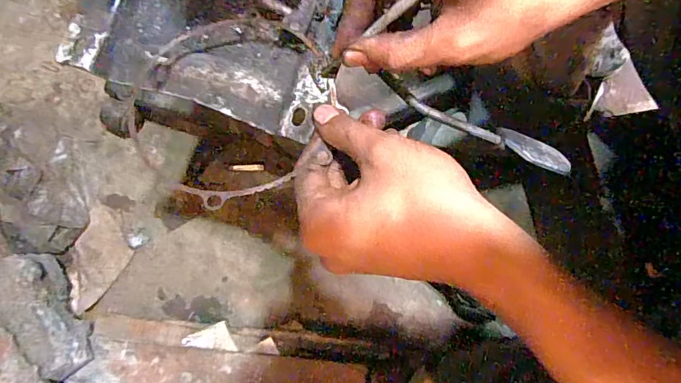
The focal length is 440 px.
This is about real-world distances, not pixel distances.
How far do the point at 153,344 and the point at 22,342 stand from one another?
0.15m

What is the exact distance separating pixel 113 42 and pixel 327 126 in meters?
0.16

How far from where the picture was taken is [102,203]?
68.5cm

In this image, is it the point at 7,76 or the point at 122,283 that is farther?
the point at 7,76

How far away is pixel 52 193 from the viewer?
26.72 inches

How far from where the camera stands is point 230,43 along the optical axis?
305 millimetres

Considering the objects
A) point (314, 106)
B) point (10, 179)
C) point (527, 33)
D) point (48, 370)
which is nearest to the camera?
point (527, 33)

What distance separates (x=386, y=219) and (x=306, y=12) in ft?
0.51

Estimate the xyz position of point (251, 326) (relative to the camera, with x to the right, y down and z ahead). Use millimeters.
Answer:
(-126, 190, 632)

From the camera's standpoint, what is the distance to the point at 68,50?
291 mm

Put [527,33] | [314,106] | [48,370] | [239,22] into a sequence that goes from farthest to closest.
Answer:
1. [48,370]
2. [239,22]
3. [314,106]
4. [527,33]

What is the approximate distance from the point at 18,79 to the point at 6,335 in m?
0.42

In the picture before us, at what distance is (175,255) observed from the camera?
67.3 centimetres

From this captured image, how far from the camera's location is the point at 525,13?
21.8 centimetres

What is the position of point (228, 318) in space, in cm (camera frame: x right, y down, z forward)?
(-15.9, 18.0, 63.7)

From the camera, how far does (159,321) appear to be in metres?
0.64

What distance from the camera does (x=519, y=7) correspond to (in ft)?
0.71

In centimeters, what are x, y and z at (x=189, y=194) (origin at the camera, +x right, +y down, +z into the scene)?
(-23.5, 0.4, 69.6)

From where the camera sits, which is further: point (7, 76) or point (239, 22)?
point (7, 76)

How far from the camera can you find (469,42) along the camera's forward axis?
22.4 centimetres

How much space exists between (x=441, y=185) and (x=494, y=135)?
6.65 inches

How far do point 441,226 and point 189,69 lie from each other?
0.20 metres

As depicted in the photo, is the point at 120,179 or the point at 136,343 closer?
the point at 136,343
